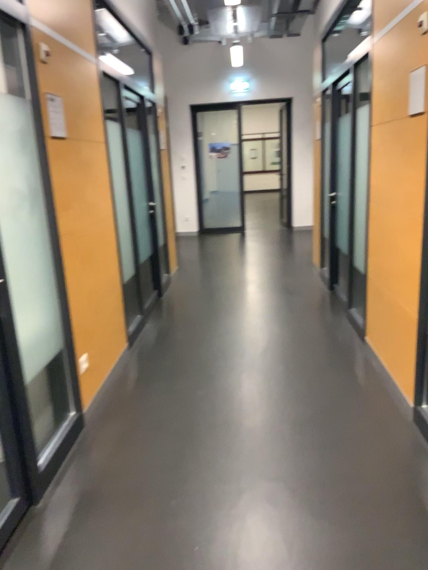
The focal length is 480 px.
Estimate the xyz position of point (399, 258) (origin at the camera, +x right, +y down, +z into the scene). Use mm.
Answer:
(1036, -114, 2656)

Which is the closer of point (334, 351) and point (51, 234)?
point (51, 234)

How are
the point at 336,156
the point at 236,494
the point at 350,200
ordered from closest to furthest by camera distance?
the point at 236,494, the point at 350,200, the point at 336,156

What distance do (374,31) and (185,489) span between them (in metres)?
2.67

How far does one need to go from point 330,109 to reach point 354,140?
960 millimetres

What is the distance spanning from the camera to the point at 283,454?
2.31 metres

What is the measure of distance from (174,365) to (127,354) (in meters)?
0.41

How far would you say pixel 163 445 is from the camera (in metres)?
2.44

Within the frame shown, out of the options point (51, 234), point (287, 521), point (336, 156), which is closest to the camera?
point (287, 521)

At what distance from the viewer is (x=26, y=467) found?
6.75 feet

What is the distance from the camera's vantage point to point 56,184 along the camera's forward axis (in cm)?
254

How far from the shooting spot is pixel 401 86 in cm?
244

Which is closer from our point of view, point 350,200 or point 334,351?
point 334,351

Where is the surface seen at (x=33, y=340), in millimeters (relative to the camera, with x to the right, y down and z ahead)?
(-836, 289, 2219)

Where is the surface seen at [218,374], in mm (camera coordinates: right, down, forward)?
(37, 646, 3225)

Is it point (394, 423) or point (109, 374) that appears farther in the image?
point (109, 374)

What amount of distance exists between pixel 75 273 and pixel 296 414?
58.4 inches

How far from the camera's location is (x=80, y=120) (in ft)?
9.24

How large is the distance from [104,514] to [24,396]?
0.60 meters

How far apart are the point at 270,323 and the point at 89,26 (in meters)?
2.61

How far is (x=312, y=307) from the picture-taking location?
4477 mm

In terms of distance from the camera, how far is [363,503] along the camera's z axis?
1.96 meters

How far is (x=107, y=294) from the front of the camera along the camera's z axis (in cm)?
336
